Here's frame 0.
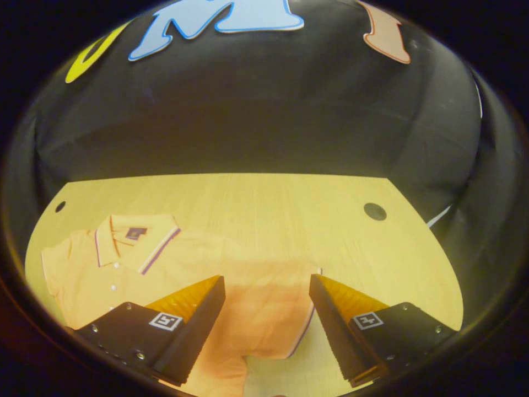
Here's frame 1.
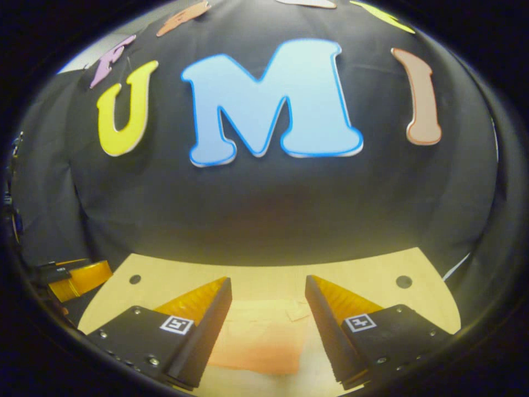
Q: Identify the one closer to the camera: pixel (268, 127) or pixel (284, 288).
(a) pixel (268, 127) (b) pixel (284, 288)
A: (a)
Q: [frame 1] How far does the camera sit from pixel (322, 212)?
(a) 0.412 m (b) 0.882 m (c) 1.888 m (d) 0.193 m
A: (a)
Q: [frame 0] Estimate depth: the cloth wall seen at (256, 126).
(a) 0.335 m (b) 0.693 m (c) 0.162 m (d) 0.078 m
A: (a)
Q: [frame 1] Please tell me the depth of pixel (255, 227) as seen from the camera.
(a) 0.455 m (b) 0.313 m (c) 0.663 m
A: (a)
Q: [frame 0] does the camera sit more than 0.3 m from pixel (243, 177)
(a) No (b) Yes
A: (b)
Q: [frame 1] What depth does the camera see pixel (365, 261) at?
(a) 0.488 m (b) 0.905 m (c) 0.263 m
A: (a)
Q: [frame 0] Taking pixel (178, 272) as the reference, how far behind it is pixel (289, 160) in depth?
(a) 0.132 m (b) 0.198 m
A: (b)
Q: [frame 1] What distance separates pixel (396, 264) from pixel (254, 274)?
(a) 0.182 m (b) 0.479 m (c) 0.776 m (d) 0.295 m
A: (b)
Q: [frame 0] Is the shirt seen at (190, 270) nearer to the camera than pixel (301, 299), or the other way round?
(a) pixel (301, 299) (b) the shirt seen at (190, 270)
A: (a)
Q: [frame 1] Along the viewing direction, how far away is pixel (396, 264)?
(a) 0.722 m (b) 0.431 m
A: (b)
